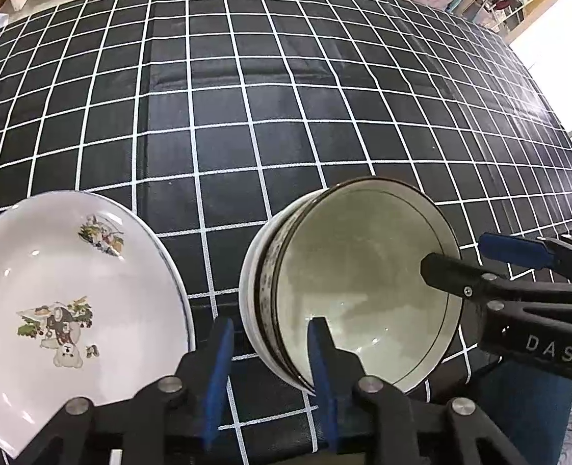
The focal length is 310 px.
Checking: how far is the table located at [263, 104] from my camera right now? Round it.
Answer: 11 inches
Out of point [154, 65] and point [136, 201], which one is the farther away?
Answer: point [154, 65]
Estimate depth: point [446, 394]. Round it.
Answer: 8 inches
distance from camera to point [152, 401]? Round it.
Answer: 3 inches
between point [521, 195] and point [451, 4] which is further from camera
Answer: point [451, 4]
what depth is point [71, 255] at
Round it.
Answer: 7 inches
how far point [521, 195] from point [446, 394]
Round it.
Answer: 11 inches
